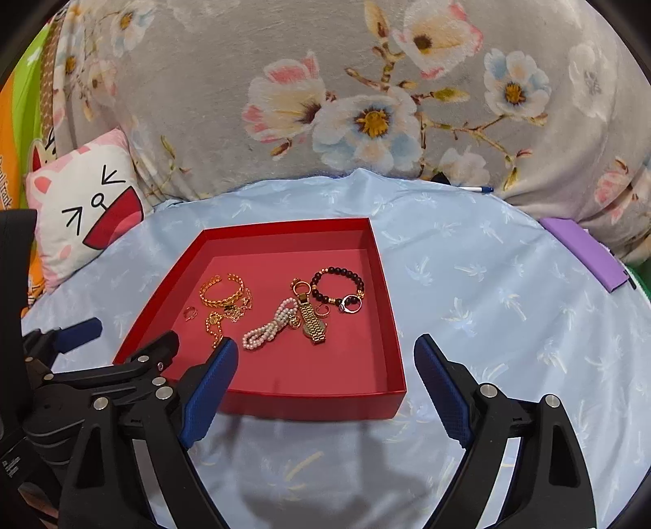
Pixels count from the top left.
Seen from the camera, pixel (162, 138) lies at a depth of 0.449 m.
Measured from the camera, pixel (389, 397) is 0.141 m away.
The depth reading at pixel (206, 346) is 0.231 m.
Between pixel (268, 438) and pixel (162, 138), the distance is 0.645 m.
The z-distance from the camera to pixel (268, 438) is 0.159 m.
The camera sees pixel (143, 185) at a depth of 0.552 m.
